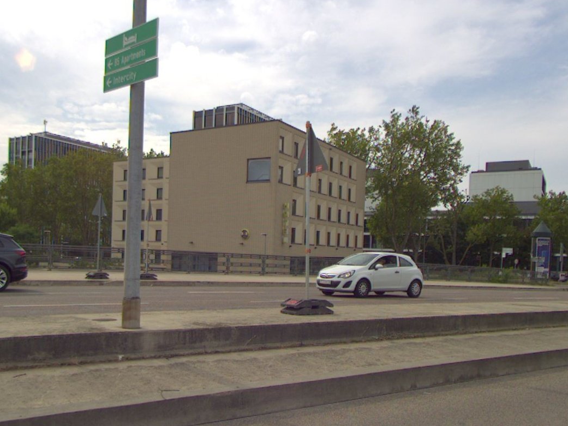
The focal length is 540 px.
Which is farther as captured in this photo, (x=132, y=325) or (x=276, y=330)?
(x=276, y=330)

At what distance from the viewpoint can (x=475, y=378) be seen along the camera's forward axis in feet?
23.7

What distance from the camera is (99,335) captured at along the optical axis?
5590 mm

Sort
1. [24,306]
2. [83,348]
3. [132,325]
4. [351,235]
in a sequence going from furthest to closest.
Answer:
[351,235] > [24,306] > [132,325] > [83,348]

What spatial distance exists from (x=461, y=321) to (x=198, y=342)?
207 inches

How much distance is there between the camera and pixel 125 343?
5.77 m

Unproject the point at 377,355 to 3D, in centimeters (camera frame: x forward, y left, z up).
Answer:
(690, -116, -173)

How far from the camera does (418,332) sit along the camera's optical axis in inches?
342

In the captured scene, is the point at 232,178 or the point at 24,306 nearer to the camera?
the point at 24,306

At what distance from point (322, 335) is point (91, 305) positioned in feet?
17.1

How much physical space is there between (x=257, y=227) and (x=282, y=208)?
3.02 metres

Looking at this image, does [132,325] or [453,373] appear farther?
[453,373]

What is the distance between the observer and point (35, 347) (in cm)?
515

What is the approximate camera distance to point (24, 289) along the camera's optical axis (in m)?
13.5

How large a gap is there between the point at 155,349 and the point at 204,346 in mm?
689

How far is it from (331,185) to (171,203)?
19315 mm

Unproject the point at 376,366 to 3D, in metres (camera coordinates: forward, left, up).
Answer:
(6.38, -1.07, -1.73)

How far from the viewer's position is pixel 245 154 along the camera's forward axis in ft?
174

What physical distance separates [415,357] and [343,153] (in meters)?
61.9

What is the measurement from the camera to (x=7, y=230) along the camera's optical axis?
66.0m

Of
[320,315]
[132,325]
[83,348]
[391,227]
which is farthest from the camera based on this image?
[391,227]

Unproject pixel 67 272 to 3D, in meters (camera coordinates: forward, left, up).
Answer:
(18.84, 7.95, -2.06)

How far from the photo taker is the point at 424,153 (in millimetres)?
73985
